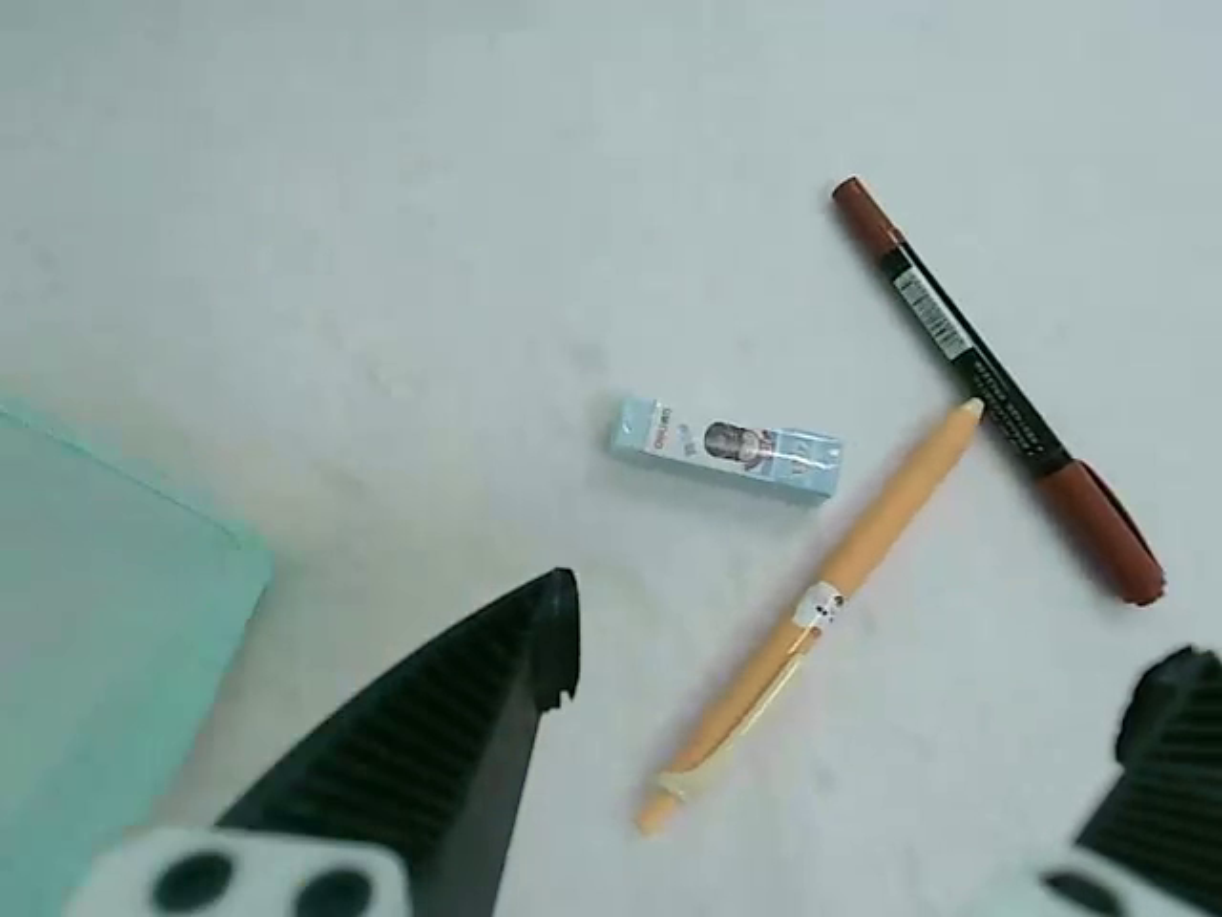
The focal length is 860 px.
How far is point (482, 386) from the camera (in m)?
0.224
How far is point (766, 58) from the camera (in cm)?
24.3
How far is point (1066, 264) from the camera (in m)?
0.231
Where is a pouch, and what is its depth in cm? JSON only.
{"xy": [96, 633], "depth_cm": 21.4}
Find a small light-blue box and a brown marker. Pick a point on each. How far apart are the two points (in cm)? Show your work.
Small light-blue box: pixel (726, 446), depth ≈ 20.8 cm
Brown marker: pixel (993, 381), depth ≈ 21.7 cm
Difference in the image plane ≈ 7.0 cm
Depth difference = 21.7 − 20.8 = 0.9 cm
Distance = √(difference in the image plane² + depth difference²) = √(7.0² + 0.9²) = 7.1 cm
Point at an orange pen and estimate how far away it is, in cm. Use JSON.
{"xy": [821, 614], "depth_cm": 20.9}
